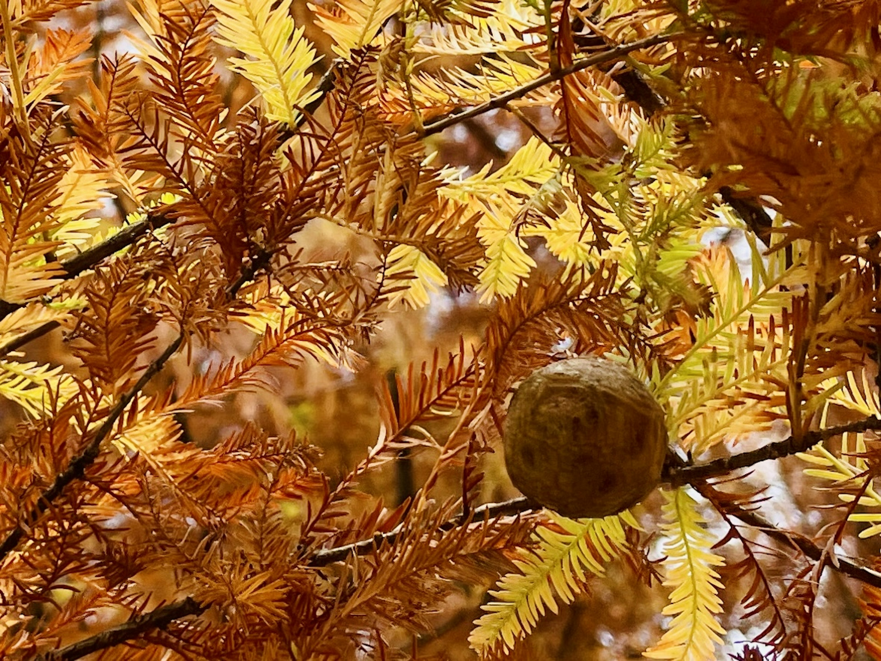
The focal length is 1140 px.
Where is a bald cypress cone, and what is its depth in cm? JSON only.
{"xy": [585, 437], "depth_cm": 19.4}
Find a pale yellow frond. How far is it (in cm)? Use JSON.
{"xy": [464, 88], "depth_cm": 26.4}
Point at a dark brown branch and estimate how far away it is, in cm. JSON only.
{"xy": [548, 78], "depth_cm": 19.8}
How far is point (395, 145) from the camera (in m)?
0.20
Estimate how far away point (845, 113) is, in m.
0.17
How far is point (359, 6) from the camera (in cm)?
21.3
